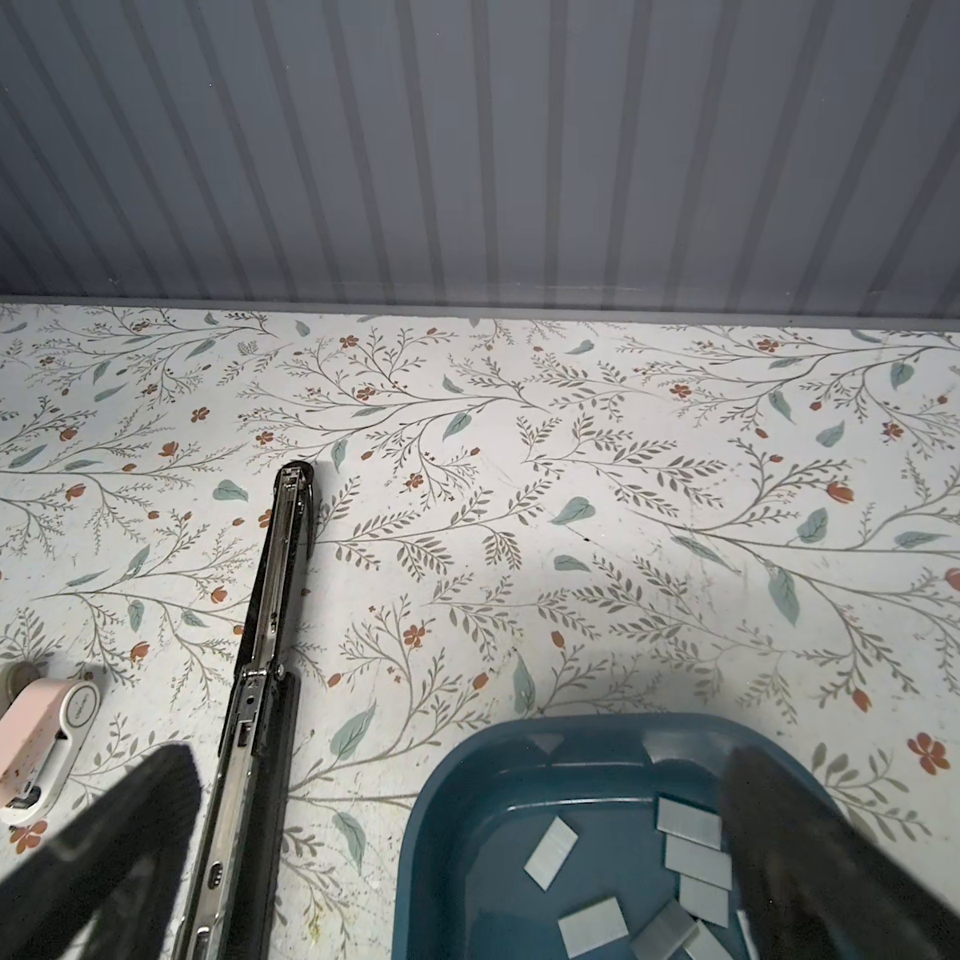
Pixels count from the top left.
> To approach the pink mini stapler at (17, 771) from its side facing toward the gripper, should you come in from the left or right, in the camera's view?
Right.
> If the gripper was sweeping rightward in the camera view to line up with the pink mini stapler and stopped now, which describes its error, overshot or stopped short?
Overshot.
